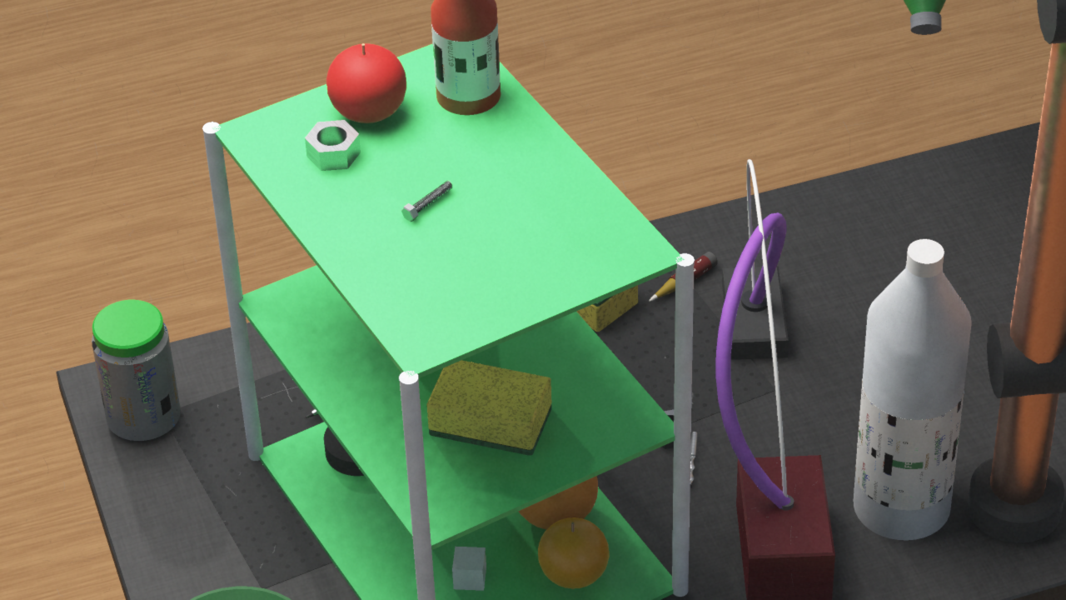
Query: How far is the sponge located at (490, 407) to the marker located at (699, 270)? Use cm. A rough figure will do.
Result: 50
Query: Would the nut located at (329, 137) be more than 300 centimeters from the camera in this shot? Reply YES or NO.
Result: NO
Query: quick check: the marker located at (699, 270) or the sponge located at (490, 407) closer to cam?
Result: sponge
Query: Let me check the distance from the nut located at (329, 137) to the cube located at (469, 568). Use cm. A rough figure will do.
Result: 41
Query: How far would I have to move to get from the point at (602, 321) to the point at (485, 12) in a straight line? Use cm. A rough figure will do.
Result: 51
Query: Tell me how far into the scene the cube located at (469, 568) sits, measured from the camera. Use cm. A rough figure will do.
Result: 246
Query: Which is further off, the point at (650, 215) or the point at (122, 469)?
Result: point at (650, 215)
